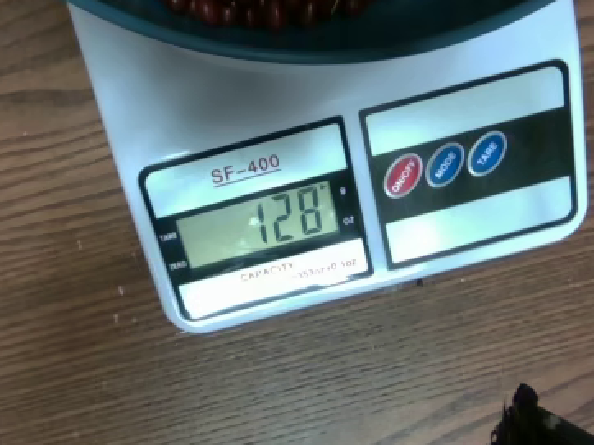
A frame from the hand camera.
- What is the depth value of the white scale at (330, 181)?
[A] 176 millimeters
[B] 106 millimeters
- [A]
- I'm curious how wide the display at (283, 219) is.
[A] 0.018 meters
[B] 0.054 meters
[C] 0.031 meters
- [A]
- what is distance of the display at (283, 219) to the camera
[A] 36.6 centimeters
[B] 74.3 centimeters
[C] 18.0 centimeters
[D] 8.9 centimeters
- [C]
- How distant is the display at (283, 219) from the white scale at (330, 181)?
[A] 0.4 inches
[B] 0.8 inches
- [B]
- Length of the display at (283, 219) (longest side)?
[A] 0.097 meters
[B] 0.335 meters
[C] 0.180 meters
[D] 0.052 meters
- [D]
